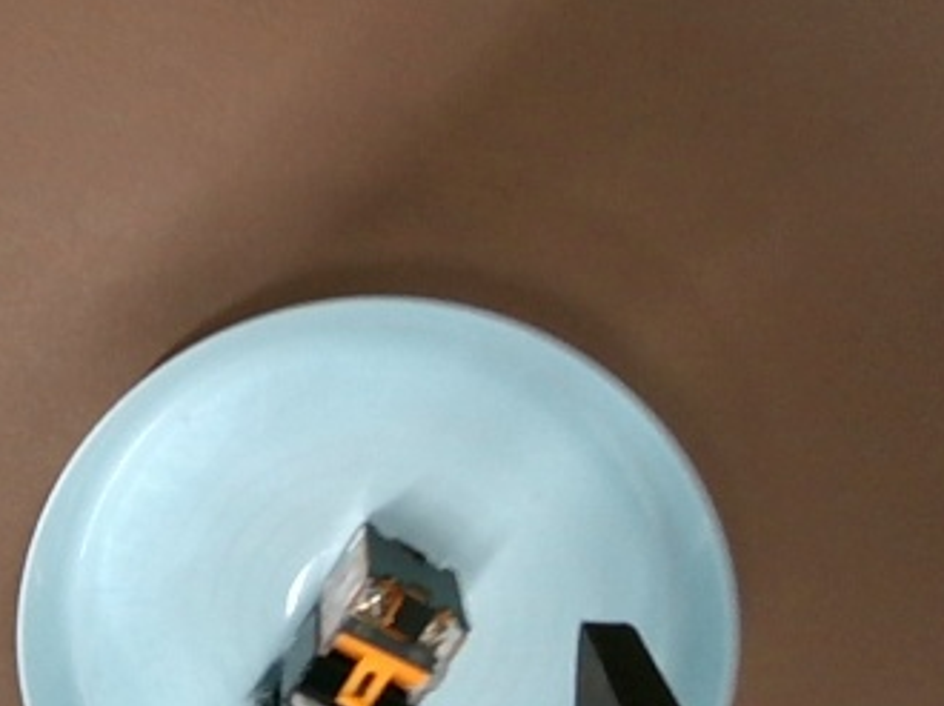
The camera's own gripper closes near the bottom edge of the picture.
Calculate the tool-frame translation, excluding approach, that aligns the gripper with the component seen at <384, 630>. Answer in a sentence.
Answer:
Move the gripper 25 mm right and 33 mm down.
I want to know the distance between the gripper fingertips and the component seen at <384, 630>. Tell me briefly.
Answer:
About 104 mm from the component seen at <384, 630>.
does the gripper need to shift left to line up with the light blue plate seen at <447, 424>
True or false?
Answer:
False
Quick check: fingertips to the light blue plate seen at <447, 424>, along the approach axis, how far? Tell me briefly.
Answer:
123 mm.
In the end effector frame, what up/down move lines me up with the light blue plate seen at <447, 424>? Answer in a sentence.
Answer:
Jog 10 mm up.
